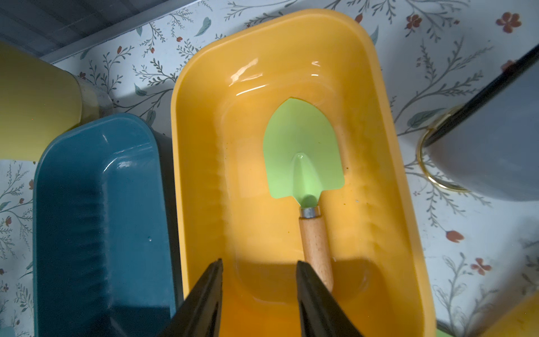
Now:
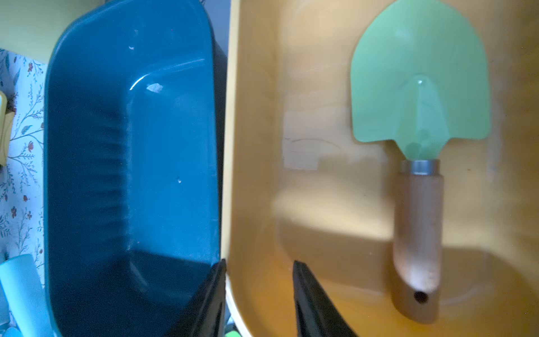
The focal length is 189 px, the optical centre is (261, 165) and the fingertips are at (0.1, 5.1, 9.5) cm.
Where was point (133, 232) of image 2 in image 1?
[113, 290]
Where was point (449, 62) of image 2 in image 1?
[315, 143]
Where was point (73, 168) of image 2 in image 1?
[58, 245]
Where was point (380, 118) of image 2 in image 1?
[283, 181]
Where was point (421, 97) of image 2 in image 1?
[303, 166]
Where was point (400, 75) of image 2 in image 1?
[290, 152]
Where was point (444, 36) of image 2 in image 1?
[311, 127]
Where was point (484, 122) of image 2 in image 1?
[340, 178]
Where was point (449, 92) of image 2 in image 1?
[318, 162]
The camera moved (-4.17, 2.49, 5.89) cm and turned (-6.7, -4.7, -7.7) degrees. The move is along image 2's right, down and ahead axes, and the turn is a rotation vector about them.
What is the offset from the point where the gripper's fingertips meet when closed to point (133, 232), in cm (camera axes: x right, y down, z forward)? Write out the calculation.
Same point in image 1: (113, 290)
Lens distortion: small
Corrected for the turn = (113, 290) rotated by (6.7, 4.7, 7.7) degrees = (132, 237)
Parallax in y = 237 − 232 = 5 px, too small to triangulate
Estimated depth ≈ 20.4 cm
Right of the camera ≈ -13.8 cm
Down from the camera ≈ 6.8 cm
From the fingertips = (right, down, depth) − fingertips = (-13.8, 6.8, 20.4) − (0.1, 5.1, 9.5) = (-13.9, 1.7, 10.9) cm
Is that point where the fingertips would close? no
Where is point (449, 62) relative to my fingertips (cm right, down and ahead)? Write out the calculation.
Same point in image 1: (315, 143)
Lens distortion: small
Corrected for the turn = (315, 143) rotated by (6.7, 4.7, 7.7) degrees = (338, 128)
Parallax in x = 338 − 449 = -111 px
Pixels from centre = 338 − 261 = 77 px
Depth = (focal length × move right − pixels from centre × move ahead) ÷ parallax = (189 × (-4.17) − 77 × 5.89) ÷ (-111) = (-788.13 − 453.53) ÷ (-111) = -1241.66 ÷ (-111) = 11.2 cm
Right of the camera ≈ 11.2 cm
Down from the camera ≈ -5.7 cm
From the fingertips = (right, down, depth) − fingertips = (11.2, -5.7, 11.2) − (0.1, 5.1, 9.5) = (11.1, -10.8, 1.7) cm
Is that point where the fingertips would close? no
